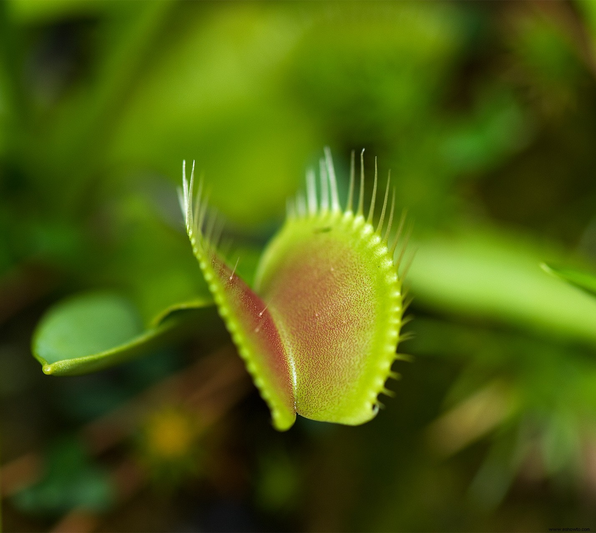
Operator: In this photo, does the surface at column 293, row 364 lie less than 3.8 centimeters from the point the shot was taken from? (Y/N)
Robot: N
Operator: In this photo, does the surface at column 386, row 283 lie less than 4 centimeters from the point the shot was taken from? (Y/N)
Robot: N
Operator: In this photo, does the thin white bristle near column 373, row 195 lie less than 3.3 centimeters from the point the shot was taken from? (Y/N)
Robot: N
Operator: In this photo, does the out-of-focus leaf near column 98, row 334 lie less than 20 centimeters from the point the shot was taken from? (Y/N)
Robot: Y
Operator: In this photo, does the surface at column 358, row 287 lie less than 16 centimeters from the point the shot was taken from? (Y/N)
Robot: Y
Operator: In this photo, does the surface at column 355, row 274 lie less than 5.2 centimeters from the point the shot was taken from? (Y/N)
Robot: N
